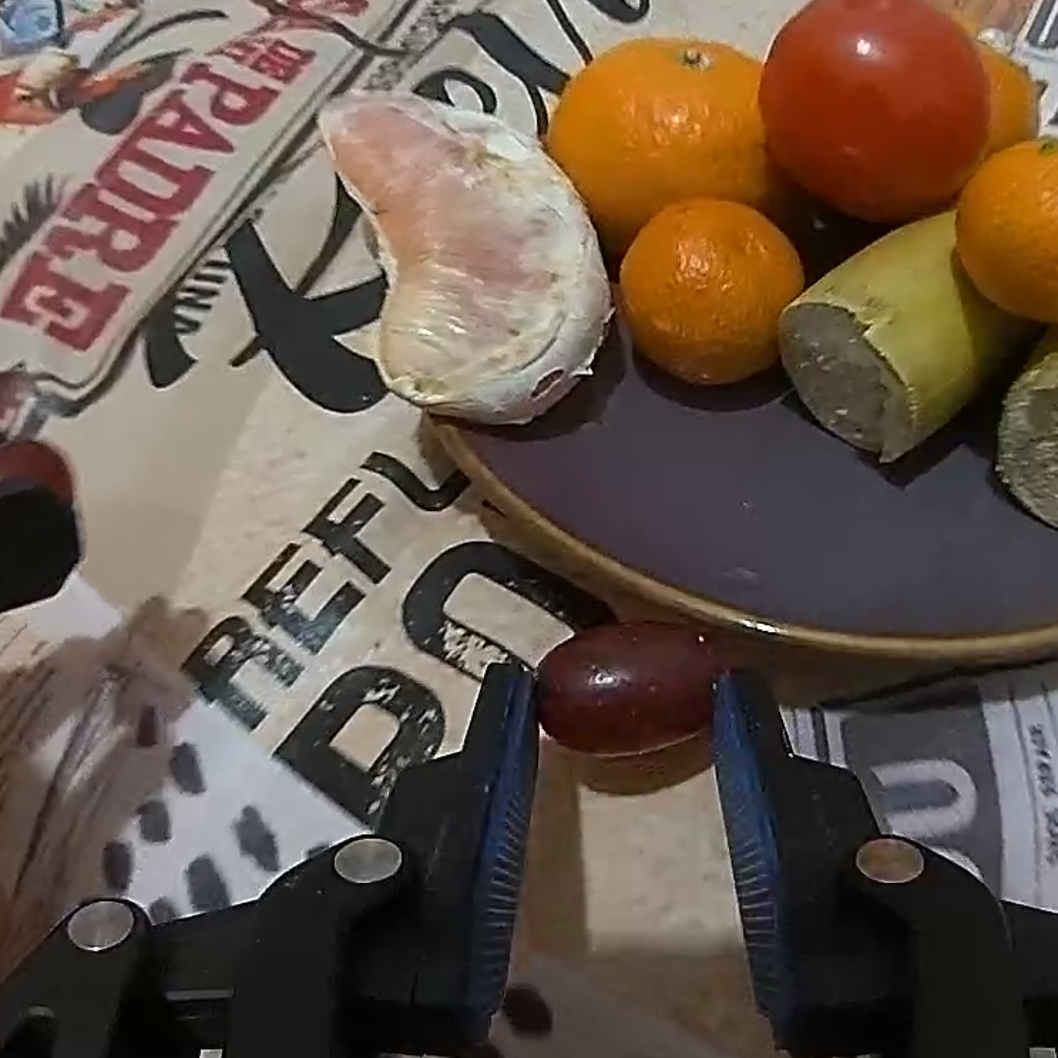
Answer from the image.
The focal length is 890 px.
Moving a pointer rightward across the image, is the tomato at (x=875, y=87) reached after the peeled pomelo wedge?
A) no
B) yes
B
If this photo were printed on clear film and viewed from the front, would the peeled pomelo wedge be on the left or right of the tomato at (x=875, y=87)?
A) left
B) right
A
Sliding a ruler held flat across the picture from its bottom edge upward, which of the peeled pomelo wedge or the tomato at (x=875, y=87) does the ruler reach first?
A) the peeled pomelo wedge
B) the tomato
A
